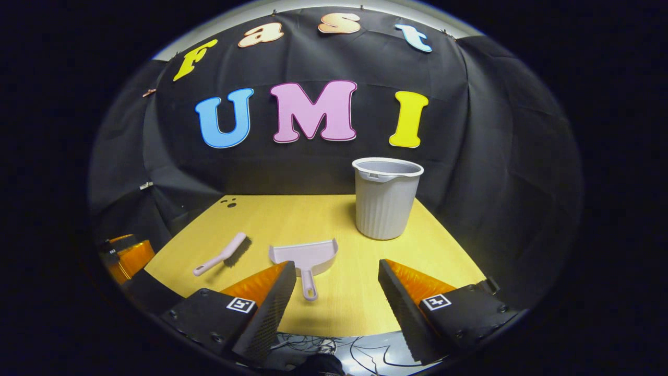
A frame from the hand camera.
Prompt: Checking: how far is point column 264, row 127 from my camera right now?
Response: Roughly 0.558 m.

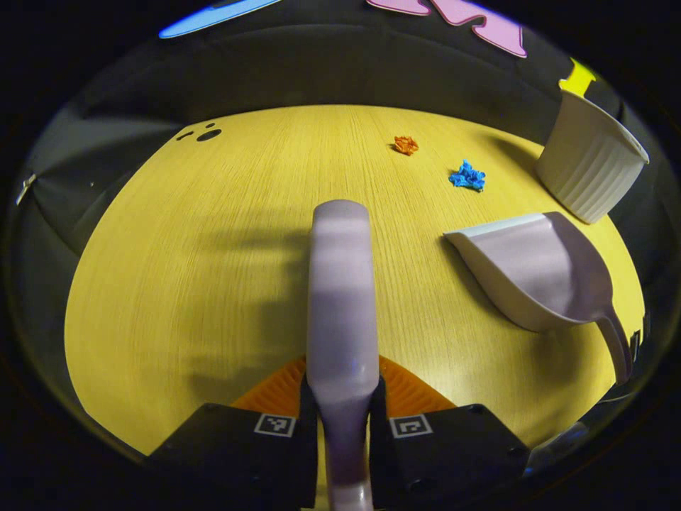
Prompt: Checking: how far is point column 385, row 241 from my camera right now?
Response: Roughly 0.192 m.

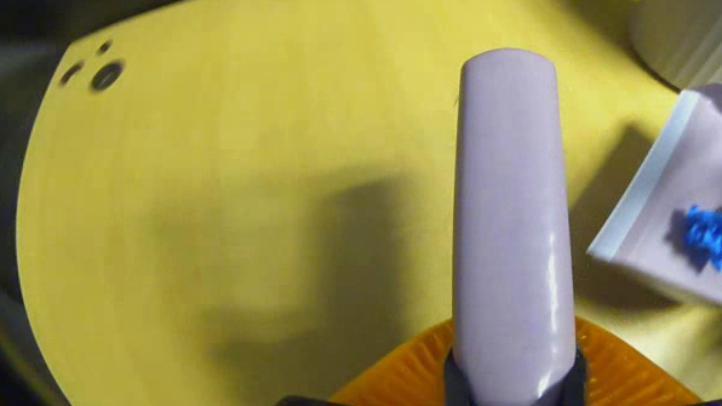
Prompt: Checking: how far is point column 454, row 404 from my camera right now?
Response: Roughly 0.091 m.

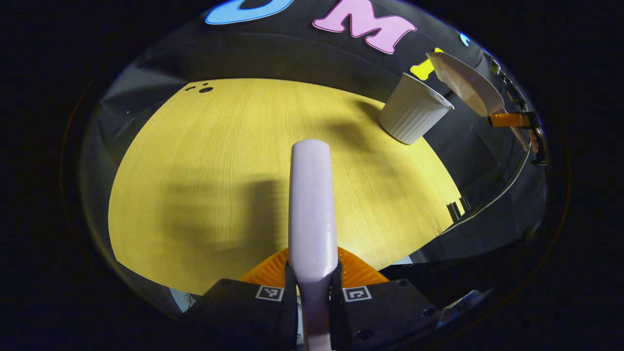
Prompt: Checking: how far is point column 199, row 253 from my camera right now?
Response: Roughly 0.162 m.

